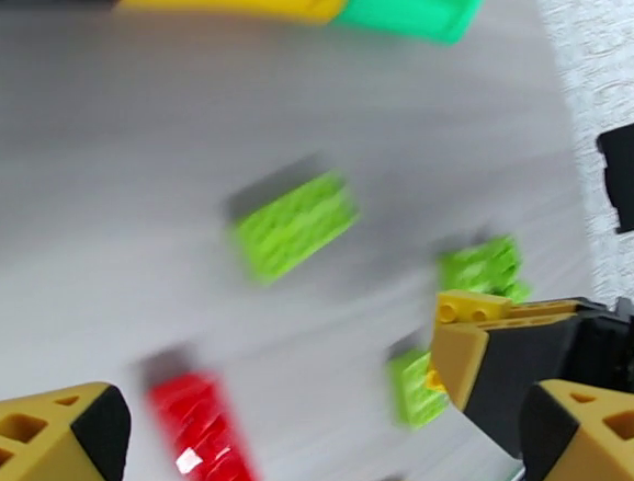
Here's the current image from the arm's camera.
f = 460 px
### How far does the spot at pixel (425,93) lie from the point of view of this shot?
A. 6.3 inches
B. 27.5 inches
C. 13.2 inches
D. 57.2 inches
C. 13.2 inches

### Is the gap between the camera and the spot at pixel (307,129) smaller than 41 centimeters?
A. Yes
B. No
A. Yes

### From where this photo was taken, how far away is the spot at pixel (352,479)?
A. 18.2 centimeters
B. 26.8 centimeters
B. 26.8 centimeters

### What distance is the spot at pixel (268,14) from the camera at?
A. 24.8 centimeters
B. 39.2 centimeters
A. 24.8 centimeters

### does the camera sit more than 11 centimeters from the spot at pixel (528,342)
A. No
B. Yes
B. Yes

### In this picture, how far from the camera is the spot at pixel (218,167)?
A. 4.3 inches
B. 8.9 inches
B. 8.9 inches

